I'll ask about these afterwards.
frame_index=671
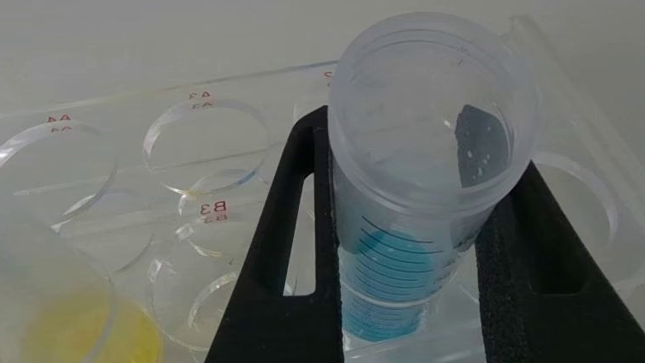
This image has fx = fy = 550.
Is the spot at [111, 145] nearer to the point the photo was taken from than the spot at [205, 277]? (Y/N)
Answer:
N
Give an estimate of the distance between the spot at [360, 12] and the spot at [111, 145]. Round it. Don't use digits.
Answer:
fourteen centimetres
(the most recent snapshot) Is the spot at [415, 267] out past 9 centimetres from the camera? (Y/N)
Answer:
Y
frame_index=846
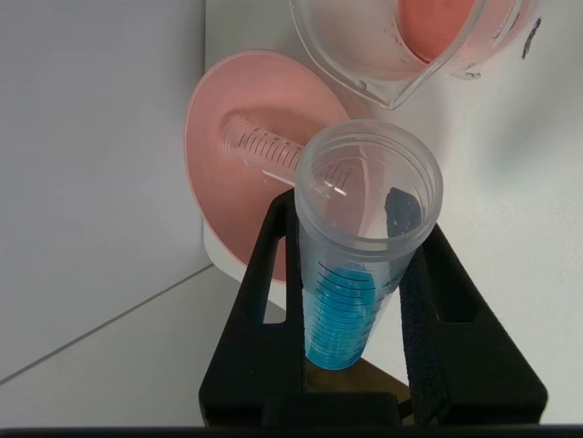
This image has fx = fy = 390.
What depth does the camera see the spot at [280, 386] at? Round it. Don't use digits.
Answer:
seven centimetres
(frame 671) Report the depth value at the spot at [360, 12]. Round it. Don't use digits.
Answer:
twenty-eight centimetres
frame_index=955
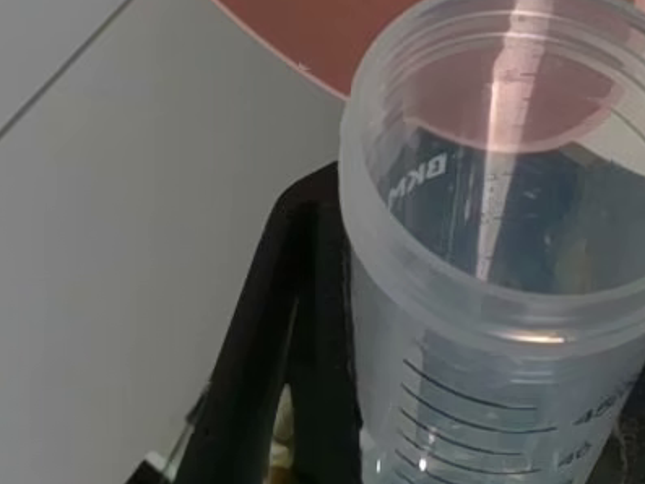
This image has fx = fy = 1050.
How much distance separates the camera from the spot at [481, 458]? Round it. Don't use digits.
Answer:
eleven centimetres
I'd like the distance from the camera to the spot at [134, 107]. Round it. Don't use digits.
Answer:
forty-eight centimetres
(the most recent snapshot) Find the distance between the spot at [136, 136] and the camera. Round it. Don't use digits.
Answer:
fifty centimetres
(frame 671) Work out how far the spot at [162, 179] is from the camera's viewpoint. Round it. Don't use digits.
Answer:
twenty-two centimetres
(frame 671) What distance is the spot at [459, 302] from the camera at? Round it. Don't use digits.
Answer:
nineteen centimetres
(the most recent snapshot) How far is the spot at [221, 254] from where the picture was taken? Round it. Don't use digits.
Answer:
sixty-seven centimetres
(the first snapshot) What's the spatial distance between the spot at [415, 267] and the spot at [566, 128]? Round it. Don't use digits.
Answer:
sixteen centimetres
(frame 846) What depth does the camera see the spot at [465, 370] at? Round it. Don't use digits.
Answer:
seven centimetres
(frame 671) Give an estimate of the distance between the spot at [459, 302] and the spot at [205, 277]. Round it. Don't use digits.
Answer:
nine centimetres
